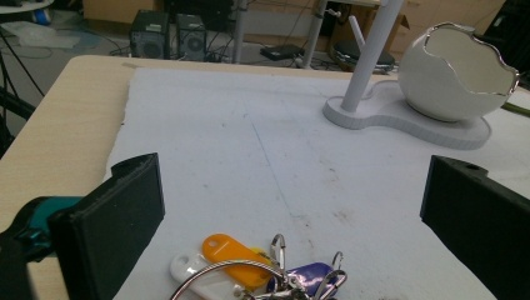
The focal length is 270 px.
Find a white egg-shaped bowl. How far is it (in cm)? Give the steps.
Pixel: (456, 79)
Edge pixels: (415, 40), (488, 112)
Span in pixels = √((488 - 415)² + (112 - 40)²) = 103 px
True span ≈ 12.6 cm
Depth = focal length · true span / span in pixels = 270 · 12.6 / 103 = 33.0 cm
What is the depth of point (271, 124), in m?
0.31
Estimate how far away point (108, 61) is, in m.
0.41
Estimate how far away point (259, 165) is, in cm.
25.3
